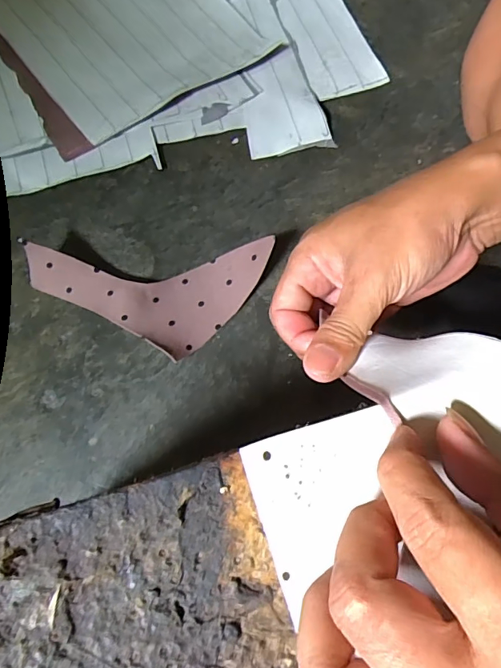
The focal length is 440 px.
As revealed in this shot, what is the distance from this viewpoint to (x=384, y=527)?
0.490 feet

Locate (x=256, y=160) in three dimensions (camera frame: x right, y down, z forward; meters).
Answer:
(0.006, -0.167, 0.428)

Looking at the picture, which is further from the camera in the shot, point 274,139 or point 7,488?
point 274,139

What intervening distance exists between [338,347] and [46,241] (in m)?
0.303

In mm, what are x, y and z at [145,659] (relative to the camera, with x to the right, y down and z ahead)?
(-39, 121, 165)

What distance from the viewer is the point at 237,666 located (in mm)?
165

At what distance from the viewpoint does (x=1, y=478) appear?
0.349 metres

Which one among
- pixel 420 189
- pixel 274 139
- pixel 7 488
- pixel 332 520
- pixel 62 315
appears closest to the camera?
pixel 332 520

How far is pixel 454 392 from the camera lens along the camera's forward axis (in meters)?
0.188

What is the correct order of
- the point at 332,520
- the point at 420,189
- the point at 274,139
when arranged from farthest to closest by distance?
the point at 274,139, the point at 420,189, the point at 332,520

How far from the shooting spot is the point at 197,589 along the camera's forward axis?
0.172m

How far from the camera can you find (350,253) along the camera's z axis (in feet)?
0.791

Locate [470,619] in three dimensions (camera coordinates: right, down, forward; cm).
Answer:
(5.8, 7.5, 11.7)

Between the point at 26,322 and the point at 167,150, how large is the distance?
0.209m

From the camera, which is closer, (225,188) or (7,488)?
(7,488)

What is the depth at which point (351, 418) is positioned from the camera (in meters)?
0.188

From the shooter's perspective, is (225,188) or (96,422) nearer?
(96,422)

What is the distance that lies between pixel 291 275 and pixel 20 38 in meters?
0.424

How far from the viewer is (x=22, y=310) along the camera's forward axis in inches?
15.31

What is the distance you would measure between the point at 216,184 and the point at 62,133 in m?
0.159

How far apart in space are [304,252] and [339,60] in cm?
30.8

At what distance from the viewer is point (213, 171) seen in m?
0.427

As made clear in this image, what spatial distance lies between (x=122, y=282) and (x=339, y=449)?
26.3cm
